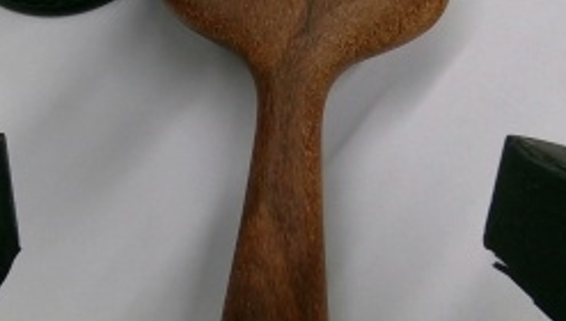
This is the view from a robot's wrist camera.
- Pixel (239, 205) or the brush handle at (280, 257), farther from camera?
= pixel (239, 205)
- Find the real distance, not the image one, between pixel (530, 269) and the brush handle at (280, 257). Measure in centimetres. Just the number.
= 5.7
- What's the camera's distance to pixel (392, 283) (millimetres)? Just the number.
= 151
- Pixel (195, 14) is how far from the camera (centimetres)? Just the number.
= 13.1
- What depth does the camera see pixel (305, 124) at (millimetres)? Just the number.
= 130
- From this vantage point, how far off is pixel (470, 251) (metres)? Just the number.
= 0.155
